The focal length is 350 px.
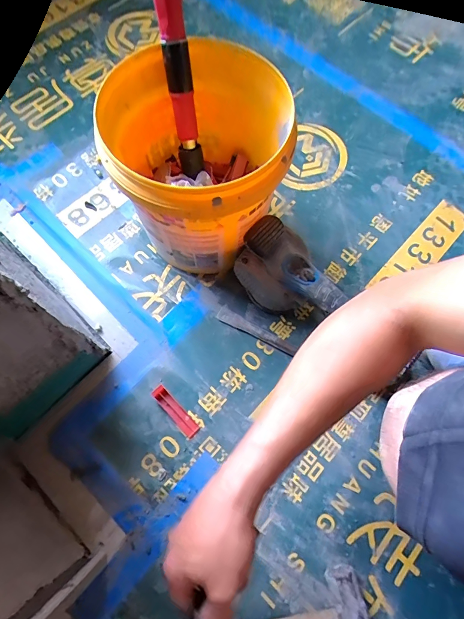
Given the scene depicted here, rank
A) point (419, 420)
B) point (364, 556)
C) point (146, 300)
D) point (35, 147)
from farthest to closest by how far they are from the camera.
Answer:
1. point (35, 147)
2. point (146, 300)
3. point (364, 556)
4. point (419, 420)

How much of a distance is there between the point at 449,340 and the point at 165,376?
0.40 meters

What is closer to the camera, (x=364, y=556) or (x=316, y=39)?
(x=364, y=556)

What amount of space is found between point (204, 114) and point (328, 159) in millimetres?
264

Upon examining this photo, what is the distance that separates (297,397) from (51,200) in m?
0.58

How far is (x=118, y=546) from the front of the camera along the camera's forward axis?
18.64 inches

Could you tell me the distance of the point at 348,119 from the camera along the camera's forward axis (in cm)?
71.2

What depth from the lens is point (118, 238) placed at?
0.63m

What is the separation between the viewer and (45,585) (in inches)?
14.68

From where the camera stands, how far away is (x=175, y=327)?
576mm

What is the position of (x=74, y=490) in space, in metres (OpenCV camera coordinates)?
(-0.225, 0.258, 0.501)

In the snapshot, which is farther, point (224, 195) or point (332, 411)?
point (224, 195)

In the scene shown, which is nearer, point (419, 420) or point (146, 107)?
point (419, 420)

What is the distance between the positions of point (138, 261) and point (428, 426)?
51.6 cm

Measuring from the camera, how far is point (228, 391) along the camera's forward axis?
0.54m

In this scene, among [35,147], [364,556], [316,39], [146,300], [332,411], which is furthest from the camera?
[316,39]

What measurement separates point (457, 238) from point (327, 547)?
0.56 m

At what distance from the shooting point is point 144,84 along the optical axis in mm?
481

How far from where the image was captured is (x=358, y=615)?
16.70 inches

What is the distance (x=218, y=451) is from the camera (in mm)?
515

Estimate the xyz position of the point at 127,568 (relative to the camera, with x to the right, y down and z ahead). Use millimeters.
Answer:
(-137, 342, 465)

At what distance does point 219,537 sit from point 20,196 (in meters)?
0.66

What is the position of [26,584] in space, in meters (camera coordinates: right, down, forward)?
(-0.206, 0.275, 0.352)
